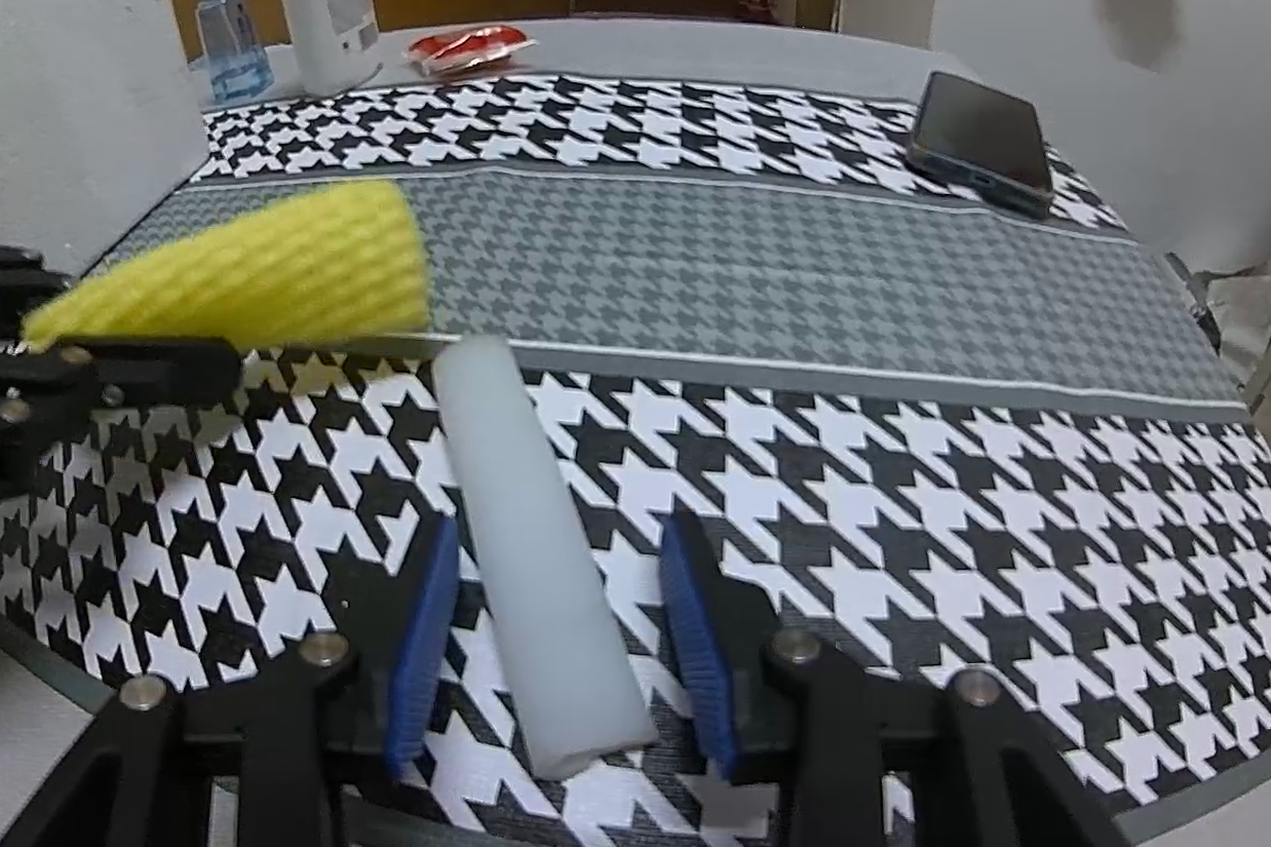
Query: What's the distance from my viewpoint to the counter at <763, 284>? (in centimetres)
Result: 19.3cm.
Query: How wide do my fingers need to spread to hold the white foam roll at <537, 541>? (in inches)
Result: 0.9in.
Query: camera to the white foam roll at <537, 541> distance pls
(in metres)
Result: 0.120m.
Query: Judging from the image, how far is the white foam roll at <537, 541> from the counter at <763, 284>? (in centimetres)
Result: 11.7cm.
